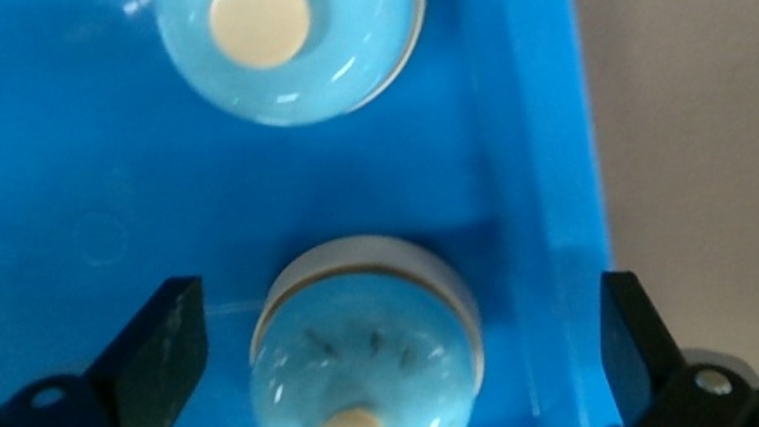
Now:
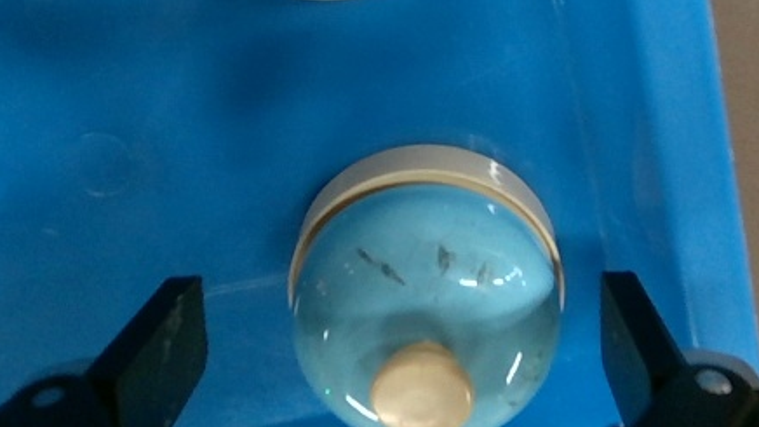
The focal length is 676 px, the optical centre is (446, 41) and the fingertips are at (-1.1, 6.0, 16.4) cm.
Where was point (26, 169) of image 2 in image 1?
[36, 239]
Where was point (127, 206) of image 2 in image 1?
[120, 275]
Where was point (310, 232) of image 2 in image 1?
[271, 306]
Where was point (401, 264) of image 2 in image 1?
[340, 344]
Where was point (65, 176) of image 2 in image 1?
[68, 247]
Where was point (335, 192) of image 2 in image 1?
[295, 273]
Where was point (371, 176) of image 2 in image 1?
[324, 263]
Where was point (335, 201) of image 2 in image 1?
[293, 282]
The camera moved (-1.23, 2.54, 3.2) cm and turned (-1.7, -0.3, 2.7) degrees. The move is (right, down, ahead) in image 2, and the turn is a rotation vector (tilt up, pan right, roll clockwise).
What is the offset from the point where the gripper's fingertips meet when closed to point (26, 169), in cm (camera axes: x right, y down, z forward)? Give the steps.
In image 1: (36, 239)
Lens distortion: small
Corrected for the turn = (36, 239) rotated by (1.7, 0.3, -2.7) degrees = (53, 236)
Parallax in y = 236 - 169 = 67 px
Pixels from centre = 236 - 41 = 195 px
Depth = (focal length * move down - pixels from centre * move ahead) / parallax = (676 * 2.54 - 195 * 3.2) / 67 = (1717.04 - 624) / 67 = 1093.04 / 67 = 16.3 cm
Right of the camera = (x - centre x) * depth / focal length = (26 - 446) * 16.3 / 676 = -10.1 cm
Down from the camera = (y - centre y) * depth / focal length = (169 - 41) * 16.3 / 676 = 3.1 cm
From the fingertips = (right, down, depth) - fingertips = (-10.1, 3.1, 16.3) - (-1.1, 6.0, 16.4) = (-9.0, -2.9, -0.1) cm
Between the fingers? no
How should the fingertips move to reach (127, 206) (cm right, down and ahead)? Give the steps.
In image 1: (120, 275)
Lens distortion: small
Corrected for the turn = (120, 275) rotated by (1.7, 0.3, -2.7) degrees = (138, 267)
Parallax in y = 267 - 206 = 61 px
Pixels from centre = 267 - 41 = 226 px
Depth = (focal length * move down - pixels from centre * move ahead) / parallax = (676 * 2.54 - 226 * 3.2) / 61 = (1717.04 - 723.2) / 61 = 993.84 / 61 = 16.3 cm
Right of the camera = (x - centre x) * depth / focal length = (127 - 446) * 16.3 / 676 = -7.7 cm
Down from the camera = (y - centre y) * depth / focal length = (206 - 41) * 16.3 / 676 = 4.0 cm
From the fingertips = (right, down, depth) - fingertips = (-7.7, 4.0, 16.3) - (-1.1, 6.0, 16.4) = (-6.6, -2.0, -0.1) cm
Between the fingers? no
